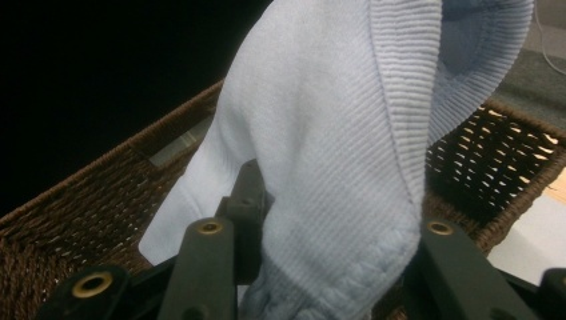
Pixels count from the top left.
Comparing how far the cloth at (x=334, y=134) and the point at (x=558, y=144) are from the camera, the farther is the point at (x=558, y=144).
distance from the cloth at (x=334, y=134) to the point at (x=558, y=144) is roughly 8.1 in
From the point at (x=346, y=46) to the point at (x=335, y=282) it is 2.1 in.
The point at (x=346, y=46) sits 2.7 in from the camera.
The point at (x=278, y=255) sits 2.8 in from the camera.
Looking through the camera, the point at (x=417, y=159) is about 2.5 in away.
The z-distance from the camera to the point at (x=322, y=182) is 2.6 in.
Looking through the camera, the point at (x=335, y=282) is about 2.5 in away.
